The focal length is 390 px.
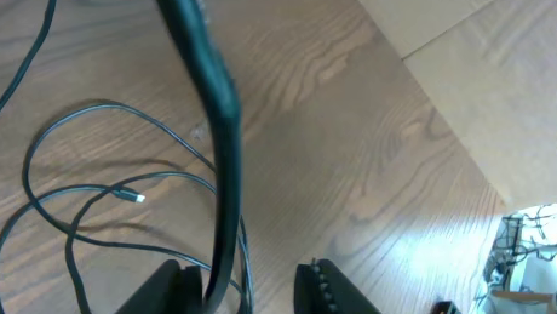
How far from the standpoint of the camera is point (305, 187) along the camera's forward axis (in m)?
0.566

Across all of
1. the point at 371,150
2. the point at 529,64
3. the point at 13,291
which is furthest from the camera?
the point at 529,64

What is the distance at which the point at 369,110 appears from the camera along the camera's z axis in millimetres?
724

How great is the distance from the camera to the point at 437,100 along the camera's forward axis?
859mm

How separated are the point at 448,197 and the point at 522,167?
191 mm

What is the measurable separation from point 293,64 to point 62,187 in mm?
405

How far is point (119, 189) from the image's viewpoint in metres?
0.405

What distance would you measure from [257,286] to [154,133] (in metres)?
0.216

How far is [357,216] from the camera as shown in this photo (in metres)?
0.607

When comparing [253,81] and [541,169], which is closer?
[253,81]

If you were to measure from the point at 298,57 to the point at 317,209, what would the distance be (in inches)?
10.19

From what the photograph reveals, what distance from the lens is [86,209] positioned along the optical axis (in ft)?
1.249

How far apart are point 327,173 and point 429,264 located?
237 millimetres

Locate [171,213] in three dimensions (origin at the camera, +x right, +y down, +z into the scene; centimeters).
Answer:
(-12.0, 6.3, 43.3)

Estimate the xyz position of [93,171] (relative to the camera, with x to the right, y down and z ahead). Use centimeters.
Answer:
(-19.3, 1.5, 39.7)

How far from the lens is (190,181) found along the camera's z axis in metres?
0.460

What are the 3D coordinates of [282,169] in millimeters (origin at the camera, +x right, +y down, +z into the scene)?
(5, 16, 553)

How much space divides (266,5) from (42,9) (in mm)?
356

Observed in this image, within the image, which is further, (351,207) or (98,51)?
(351,207)

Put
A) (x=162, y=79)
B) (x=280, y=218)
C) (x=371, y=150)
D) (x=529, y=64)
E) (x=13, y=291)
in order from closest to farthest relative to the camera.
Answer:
(x=13, y=291) < (x=162, y=79) < (x=280, y=218) < (x=371, y=150) < (x=529, y=64)

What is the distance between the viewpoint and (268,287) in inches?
18.66

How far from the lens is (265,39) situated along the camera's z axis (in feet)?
2.061
